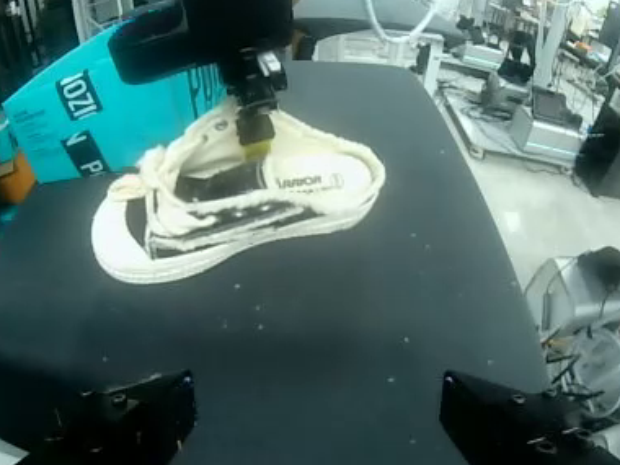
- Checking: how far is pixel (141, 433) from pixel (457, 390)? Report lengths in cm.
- 9.0 cm.
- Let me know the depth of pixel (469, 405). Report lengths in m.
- 0.083 m.
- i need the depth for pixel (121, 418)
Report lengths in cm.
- 6.3 cm.
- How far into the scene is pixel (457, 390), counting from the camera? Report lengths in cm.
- 9.1 cm.
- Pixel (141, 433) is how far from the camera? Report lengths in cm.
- 6.6 cm.
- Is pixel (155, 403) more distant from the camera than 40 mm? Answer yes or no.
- Yes.
